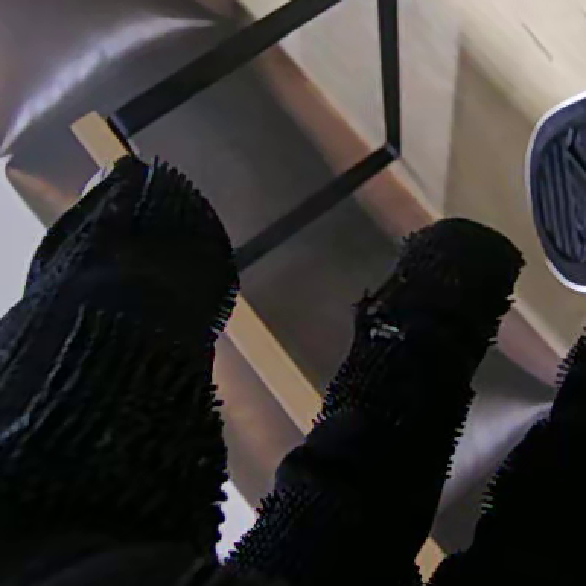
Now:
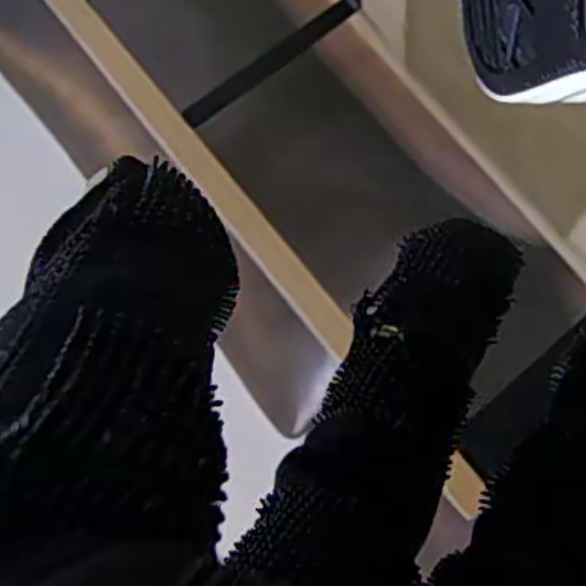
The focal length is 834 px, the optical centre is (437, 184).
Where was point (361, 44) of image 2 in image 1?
[399, 190]
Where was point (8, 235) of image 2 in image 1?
hidden
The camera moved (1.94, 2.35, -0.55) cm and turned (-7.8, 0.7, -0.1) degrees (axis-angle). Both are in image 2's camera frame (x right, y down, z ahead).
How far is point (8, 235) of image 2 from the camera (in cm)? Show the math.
Match in image 1: hidden, so can't triangulate
Depth by eye ≈ 52.5 cm
